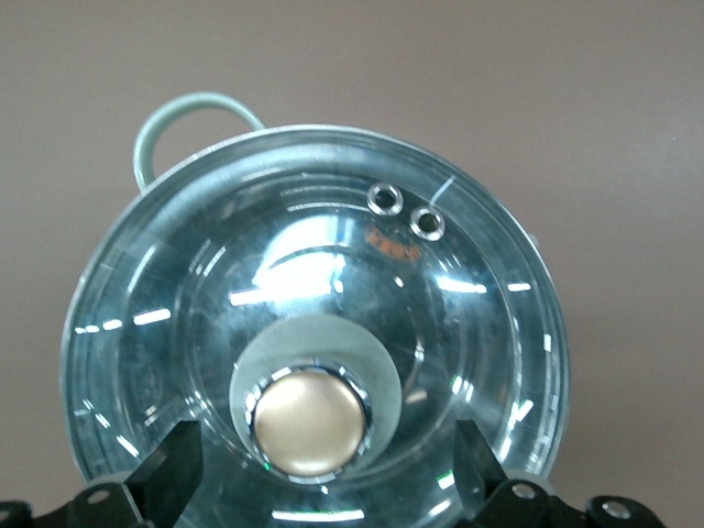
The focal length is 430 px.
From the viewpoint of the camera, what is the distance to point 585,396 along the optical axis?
350 millimetres

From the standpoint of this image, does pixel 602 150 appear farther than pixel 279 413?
Yes

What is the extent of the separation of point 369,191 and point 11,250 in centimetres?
30.1

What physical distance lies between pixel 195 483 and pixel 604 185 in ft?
1.17

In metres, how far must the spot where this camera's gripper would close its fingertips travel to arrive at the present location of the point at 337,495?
0.12

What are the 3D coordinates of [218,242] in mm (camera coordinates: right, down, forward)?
(-74, -14, 230)

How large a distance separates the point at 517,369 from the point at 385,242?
0.331ft

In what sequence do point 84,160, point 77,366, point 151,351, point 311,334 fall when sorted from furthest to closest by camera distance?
point 84,160 → point 151,351 → point 77,366 → point 311,334

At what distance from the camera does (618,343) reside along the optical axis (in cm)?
35.0

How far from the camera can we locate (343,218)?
0.758 feet

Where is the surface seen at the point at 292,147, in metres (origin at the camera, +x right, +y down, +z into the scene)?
(-0.029, -0.055, 0.194)

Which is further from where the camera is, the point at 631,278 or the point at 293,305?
the point at 631,278

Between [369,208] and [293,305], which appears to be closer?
[369,208]

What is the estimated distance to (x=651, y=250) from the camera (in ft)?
1.14

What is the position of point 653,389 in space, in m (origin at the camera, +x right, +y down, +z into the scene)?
(0.249, 0.101, 0.352)

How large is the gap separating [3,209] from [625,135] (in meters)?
0.50

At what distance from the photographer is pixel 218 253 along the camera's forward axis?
0.23 metres

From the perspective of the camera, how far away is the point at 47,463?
338 millimetres

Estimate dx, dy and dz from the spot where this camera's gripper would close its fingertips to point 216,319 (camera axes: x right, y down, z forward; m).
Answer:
(-0.070, -0.033, 0.080)

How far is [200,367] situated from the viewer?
24.6 cm

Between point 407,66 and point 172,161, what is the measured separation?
200mm

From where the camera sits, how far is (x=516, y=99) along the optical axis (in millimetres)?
340

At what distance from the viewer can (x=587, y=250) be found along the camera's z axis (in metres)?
0.35

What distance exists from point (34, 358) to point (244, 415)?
28.0 cm

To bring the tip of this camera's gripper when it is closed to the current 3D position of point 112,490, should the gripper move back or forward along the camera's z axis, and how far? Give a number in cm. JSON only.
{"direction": "back", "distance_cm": 5.9}

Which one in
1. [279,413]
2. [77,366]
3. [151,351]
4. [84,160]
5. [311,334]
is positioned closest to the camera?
[279,413]

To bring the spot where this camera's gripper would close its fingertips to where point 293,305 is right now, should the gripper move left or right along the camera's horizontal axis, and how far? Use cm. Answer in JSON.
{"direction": "left", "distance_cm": 2.5}
